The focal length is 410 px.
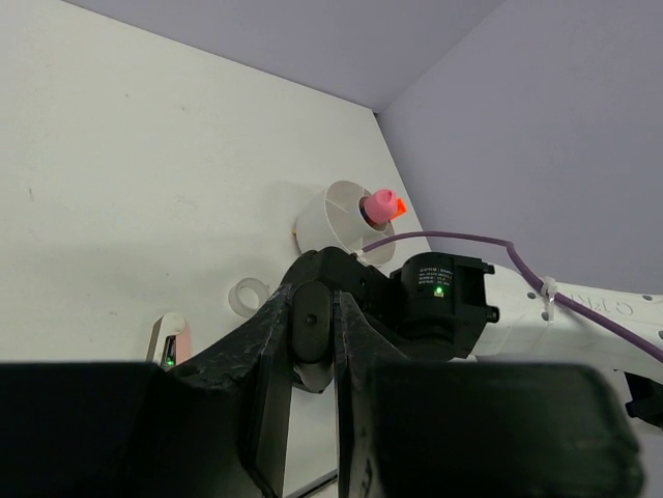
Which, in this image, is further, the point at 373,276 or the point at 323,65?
the point at 323,65

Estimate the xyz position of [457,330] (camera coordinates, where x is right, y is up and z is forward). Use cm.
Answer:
(9.8, -6.0, 31.5)

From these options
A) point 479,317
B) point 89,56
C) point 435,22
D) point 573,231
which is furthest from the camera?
point 435,22

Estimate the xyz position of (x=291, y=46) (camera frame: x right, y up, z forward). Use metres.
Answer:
(-0.076, 0.393, 0.771)

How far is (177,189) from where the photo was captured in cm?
54.5

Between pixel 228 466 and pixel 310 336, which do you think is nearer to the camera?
pixel 228 466

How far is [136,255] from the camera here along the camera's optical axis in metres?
0.468

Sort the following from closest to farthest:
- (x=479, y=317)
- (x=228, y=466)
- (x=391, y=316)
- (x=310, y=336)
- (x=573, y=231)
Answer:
(x=228, y=466)
(x=310, y=336)
(x=479, y=317)
(x=391, y=316)
(x=573, y=231)

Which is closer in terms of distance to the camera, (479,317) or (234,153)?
(479,317)

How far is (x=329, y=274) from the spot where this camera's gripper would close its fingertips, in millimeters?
175

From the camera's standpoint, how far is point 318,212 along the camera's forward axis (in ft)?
1.928

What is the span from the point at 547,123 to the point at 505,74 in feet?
0.471

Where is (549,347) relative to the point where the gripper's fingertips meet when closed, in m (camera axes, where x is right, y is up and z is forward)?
(0.185, -0.061, 0.182)

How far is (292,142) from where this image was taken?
754 millimetres

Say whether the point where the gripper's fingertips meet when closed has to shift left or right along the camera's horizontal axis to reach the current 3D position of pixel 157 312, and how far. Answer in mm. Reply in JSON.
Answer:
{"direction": "left", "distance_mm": 189}

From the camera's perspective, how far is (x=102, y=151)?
0.496 metres

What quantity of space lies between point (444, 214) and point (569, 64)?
369 mm

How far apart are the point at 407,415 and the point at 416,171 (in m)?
0.998

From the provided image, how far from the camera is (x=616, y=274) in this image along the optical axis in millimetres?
704

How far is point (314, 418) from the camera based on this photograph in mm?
530

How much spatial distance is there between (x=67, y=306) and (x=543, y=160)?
809mm

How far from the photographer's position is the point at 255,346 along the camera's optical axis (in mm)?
91

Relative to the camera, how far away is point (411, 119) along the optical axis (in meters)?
0.993

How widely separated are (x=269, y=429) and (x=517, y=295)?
292 mm

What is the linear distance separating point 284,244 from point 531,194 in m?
0.511

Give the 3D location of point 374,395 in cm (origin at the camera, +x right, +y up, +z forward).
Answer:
(0.4, -1.2, 3.5)

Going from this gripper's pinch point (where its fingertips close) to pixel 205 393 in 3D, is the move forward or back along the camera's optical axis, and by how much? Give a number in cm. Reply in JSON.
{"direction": "back", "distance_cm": 10.6}
